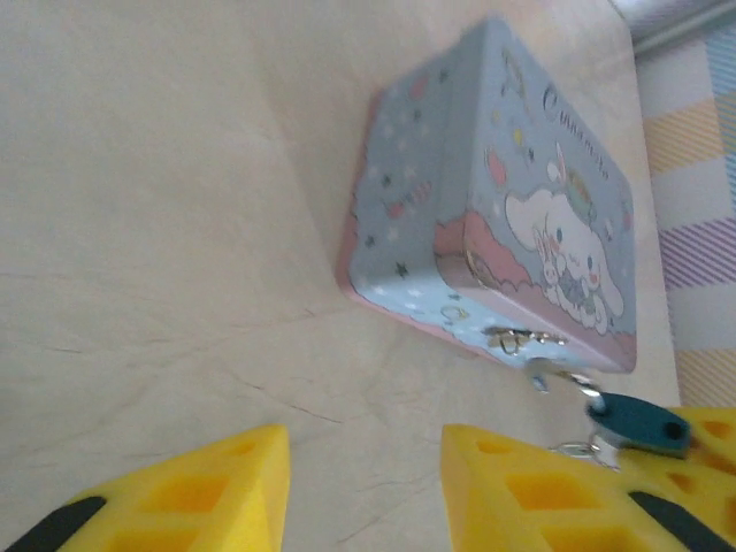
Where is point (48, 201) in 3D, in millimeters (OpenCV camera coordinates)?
(-98, -24, 140)

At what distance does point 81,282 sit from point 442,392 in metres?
0.19

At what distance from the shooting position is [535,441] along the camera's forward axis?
31.4cm

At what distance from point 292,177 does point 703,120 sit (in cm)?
70.7

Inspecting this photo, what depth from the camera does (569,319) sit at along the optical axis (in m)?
0.21

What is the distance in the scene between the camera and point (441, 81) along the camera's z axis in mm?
206

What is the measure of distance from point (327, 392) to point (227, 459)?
0.418 feet

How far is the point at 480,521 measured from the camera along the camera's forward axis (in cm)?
6.7

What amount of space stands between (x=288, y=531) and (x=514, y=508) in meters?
0.15

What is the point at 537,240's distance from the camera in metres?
0.20

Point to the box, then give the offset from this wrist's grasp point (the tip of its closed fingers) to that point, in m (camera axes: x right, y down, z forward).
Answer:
(495, 196), offset (0.052, -0.067, 0.084)

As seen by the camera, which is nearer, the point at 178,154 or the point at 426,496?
the point at 178,154

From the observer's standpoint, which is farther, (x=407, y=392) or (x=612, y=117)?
(x=612, y=117)

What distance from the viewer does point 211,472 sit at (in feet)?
0.24

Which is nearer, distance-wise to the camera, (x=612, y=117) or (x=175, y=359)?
(x=175, y=359)

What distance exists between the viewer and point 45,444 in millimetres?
131

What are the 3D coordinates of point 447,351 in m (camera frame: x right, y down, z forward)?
(0.050, 0.043, 0.262)

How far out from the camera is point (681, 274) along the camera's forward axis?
0.64 m
